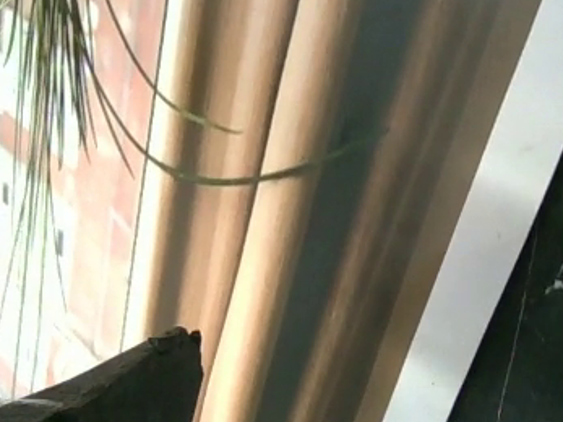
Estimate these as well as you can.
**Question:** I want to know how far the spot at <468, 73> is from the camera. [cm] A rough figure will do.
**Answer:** 15cm.

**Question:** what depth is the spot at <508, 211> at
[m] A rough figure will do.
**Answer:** 0.15m.

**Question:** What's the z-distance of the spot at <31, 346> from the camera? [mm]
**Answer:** 331mm.

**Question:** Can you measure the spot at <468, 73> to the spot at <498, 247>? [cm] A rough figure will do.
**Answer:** 4cm.

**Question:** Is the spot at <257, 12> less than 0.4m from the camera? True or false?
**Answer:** True.

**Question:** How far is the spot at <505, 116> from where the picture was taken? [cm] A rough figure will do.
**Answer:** 14cm.

